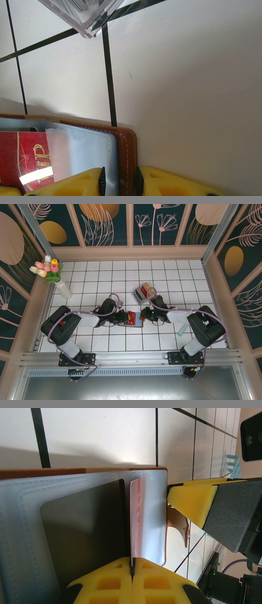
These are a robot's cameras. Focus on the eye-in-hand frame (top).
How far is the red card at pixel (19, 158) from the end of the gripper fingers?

79 millimeters.

